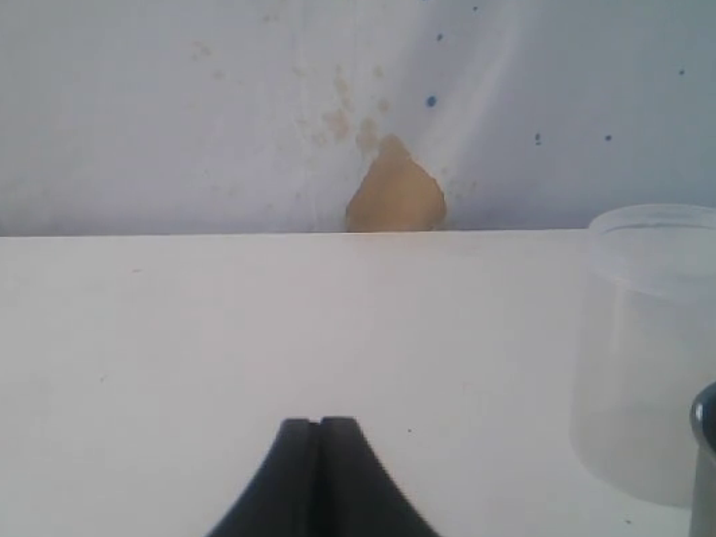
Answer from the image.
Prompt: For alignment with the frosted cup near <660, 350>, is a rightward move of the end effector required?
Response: Yes.

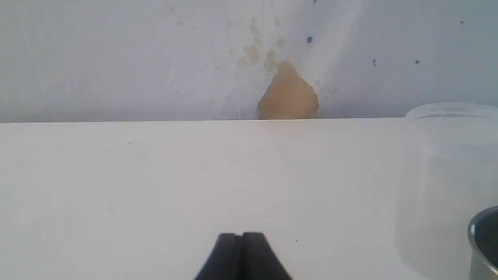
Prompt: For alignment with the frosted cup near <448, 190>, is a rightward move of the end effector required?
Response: Yes.

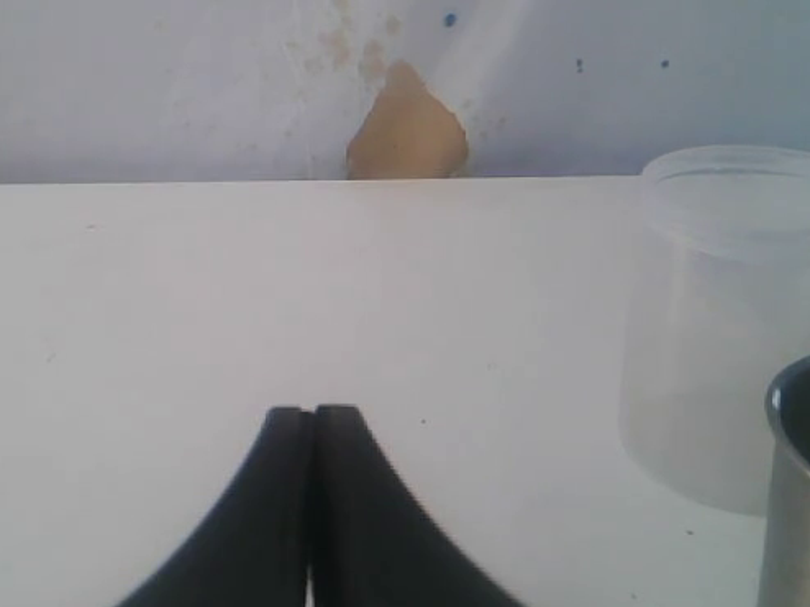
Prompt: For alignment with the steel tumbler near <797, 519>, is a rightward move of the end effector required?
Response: Yes.

